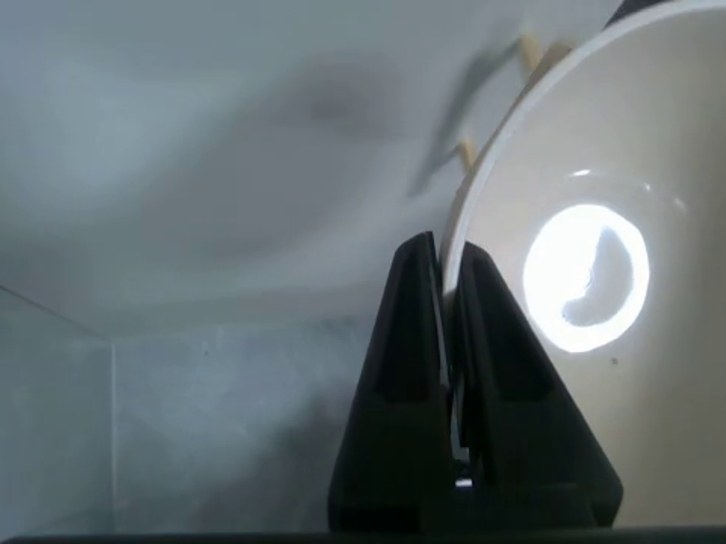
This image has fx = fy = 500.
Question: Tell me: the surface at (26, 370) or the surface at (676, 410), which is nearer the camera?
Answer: surface at (676, 410)

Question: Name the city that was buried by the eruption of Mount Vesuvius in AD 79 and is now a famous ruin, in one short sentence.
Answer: The city was Pompeii.

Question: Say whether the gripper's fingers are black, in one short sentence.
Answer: Yes, the gripper's fingers are black.

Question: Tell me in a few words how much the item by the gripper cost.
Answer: Can't tell its price from a photo.

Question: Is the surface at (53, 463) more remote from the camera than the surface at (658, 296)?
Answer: yes

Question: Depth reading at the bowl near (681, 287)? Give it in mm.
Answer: 149

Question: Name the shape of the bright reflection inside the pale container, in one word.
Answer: Round

